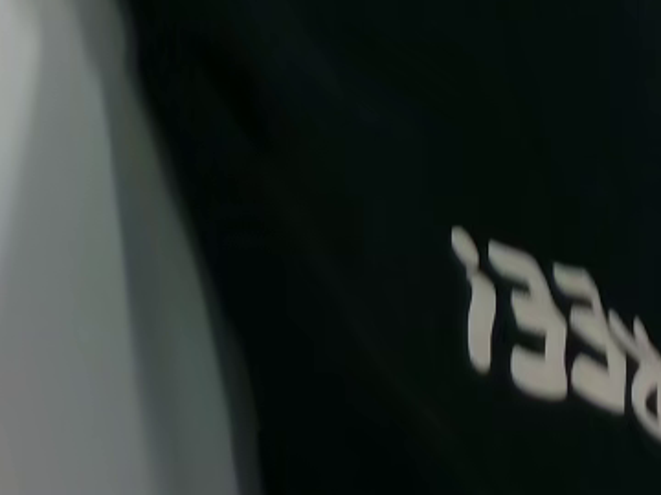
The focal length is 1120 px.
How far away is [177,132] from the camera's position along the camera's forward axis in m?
0.268

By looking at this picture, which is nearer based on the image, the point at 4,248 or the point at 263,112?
the point at 4,248

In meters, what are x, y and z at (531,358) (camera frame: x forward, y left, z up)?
(0.368, -0.066, -0.036)

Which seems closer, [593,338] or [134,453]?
[134,453]

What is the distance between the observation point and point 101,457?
21.9 cm

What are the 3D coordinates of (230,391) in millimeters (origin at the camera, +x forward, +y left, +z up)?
(254, 23, -33)

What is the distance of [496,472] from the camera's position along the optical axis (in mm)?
324

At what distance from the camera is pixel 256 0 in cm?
31.1

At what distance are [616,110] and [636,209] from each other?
0.058m

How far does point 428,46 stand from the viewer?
407mm

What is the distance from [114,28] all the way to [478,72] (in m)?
0.189

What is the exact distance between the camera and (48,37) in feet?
0.841

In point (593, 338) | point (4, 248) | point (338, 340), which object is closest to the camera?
point (4, 248)

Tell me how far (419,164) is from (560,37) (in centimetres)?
18.2

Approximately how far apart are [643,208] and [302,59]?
240mm

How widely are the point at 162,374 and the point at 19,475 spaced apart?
0.044 meters

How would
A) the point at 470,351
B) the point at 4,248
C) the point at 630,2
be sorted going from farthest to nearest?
the point at 630,2 > the point at 470,351 > the point at 4,248

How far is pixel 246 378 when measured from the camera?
0.856 ft

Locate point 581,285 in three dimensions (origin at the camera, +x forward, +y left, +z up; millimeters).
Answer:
(421, -94, -14)

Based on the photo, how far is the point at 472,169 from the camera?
39.2cm

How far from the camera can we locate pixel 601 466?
37.6cm

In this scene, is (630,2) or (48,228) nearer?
(48,228)

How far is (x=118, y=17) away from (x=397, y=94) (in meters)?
0.119
